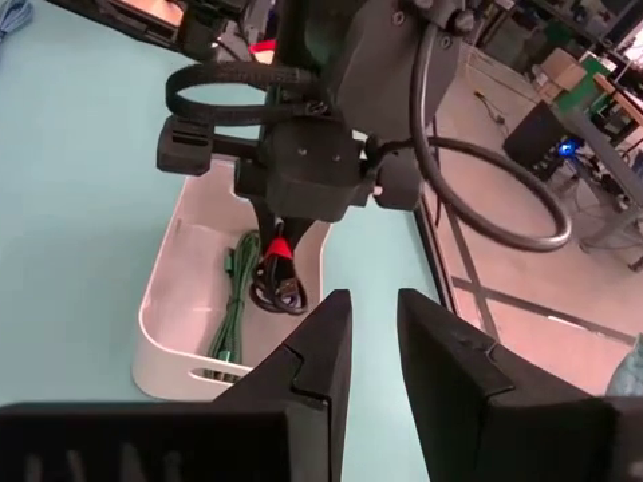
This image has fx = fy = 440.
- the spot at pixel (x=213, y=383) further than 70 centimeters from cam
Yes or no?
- no
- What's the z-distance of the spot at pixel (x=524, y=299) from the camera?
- about 227 centimeters
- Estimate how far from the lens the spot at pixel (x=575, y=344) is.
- about 223 centimeters
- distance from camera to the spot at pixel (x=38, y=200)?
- about 38 centimeters
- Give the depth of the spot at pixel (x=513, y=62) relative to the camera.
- about 513 centimeters
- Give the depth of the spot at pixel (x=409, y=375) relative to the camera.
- about 9 centimeters
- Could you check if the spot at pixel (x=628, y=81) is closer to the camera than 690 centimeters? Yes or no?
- yes
